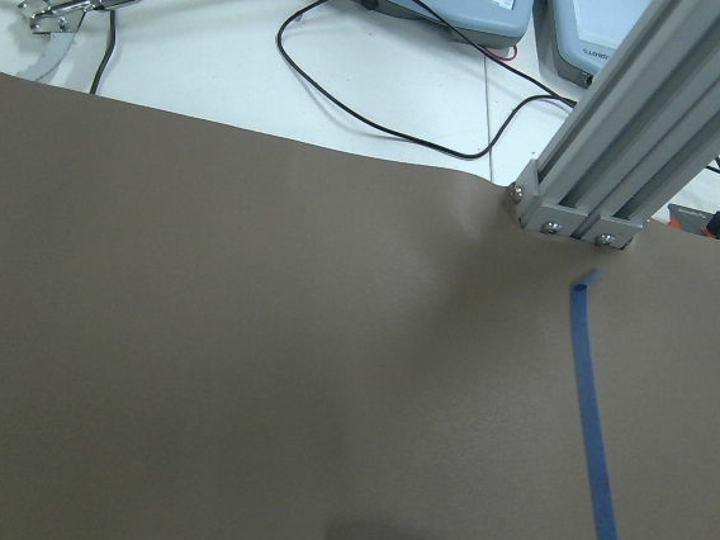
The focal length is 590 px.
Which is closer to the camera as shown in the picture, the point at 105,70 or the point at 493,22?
the point at 105,70

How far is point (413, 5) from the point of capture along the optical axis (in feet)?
1.83

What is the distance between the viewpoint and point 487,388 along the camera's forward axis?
269 millimetres

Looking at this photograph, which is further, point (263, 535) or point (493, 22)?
point (493, 22)

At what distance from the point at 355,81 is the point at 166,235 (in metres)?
0.30

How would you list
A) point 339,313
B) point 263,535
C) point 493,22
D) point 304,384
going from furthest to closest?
point 493,22 → point 339,313 → point 304,384 → point 263,535

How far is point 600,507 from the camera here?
0.826ft

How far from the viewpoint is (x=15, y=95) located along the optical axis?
0.963ft

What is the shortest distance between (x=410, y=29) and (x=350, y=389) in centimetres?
43.1

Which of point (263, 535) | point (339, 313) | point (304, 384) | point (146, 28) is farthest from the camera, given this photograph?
point (146, 28)

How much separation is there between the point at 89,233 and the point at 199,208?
0.05 m

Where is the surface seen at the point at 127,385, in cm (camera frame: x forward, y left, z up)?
(23.3, 9.2, -4.6)

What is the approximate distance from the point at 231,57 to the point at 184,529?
1.292 ft

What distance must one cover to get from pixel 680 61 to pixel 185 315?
0.23 metres

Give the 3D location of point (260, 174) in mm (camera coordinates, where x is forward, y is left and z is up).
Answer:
(303, 51, 49)

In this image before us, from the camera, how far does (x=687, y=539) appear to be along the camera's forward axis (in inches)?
9.99

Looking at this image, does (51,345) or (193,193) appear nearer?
(51,345)

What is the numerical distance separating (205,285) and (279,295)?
33 mm

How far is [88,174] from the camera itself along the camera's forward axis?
0.916 feet

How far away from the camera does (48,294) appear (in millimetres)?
245

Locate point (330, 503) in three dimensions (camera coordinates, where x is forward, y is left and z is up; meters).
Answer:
(0.227, 0.011, -0.090)

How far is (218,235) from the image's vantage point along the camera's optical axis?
279mm

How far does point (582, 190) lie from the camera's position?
302mm
